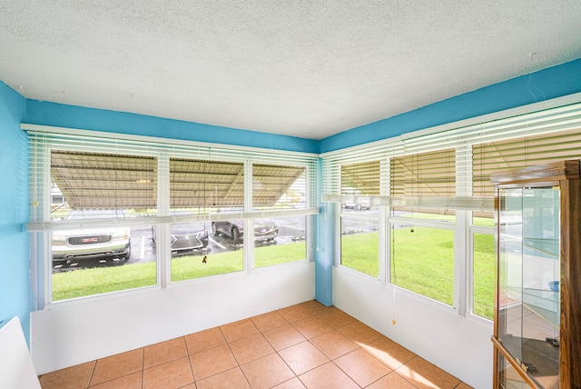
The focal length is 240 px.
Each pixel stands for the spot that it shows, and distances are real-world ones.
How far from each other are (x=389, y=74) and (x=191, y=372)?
10.3ft

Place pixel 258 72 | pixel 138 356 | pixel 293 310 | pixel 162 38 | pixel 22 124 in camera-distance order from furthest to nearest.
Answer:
pixel 293 310 → pixel 138 356 → pixel 22 124 → pixel 258 72 → pixel 162 38

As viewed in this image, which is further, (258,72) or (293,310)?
(293,310)

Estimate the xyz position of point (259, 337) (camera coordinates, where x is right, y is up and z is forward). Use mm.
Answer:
(-372, -1697, 2850)

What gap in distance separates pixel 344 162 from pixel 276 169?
1007 mm

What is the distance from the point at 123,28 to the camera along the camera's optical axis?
1263 millimetres

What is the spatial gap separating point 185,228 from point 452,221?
294 centimetres

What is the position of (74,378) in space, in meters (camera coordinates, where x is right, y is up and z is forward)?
(-1.97, -1.68, 2.20)

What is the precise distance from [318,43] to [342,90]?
0.72 m

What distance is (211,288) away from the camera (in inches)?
119

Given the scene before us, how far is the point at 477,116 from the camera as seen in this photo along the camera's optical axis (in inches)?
78.7

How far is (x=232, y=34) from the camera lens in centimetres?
130

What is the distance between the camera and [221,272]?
317cm

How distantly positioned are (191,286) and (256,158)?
1.82m

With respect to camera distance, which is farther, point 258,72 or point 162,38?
point 258,72

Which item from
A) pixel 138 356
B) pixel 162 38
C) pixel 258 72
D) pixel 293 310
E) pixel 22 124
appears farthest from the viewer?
pixel 293 310

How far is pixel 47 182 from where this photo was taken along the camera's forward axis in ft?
7.59

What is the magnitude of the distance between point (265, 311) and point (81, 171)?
278cm

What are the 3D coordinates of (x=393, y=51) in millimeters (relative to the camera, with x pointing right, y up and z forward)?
(632, 878, 1474)

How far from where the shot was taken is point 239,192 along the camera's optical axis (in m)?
3.32

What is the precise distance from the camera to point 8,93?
1.94m

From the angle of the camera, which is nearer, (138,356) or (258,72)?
(258,72)

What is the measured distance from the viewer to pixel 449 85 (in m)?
1.96
